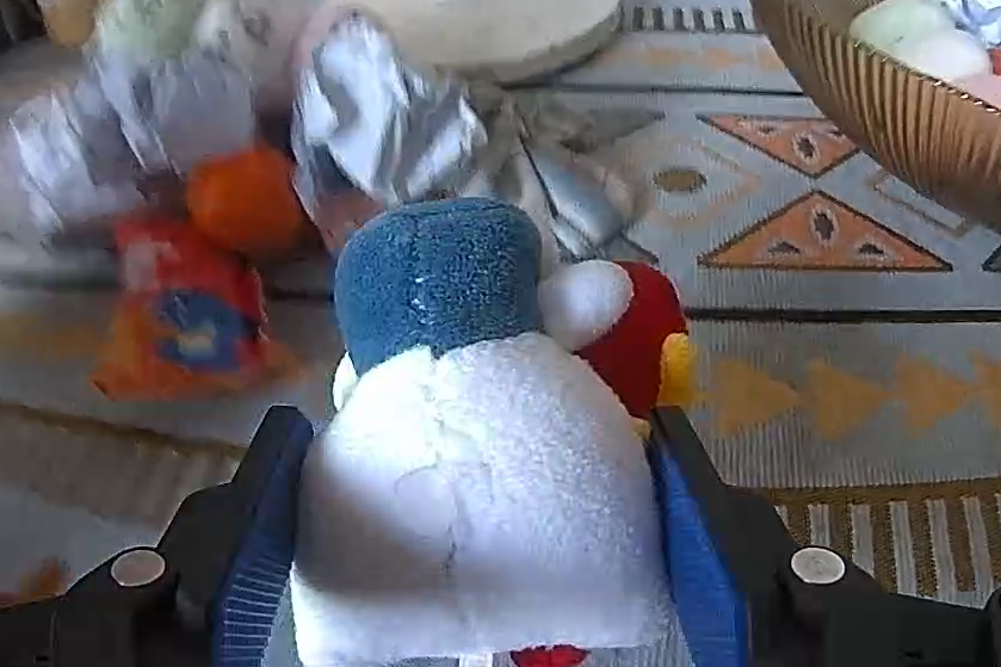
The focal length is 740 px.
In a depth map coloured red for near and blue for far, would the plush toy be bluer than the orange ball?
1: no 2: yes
1
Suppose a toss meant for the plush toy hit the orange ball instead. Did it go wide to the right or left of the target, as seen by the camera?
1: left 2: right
1
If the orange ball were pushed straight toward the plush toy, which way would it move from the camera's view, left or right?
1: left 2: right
2
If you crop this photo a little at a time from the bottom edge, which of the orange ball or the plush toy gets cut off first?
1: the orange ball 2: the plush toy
2
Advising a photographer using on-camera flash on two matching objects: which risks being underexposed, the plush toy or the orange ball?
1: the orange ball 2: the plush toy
1
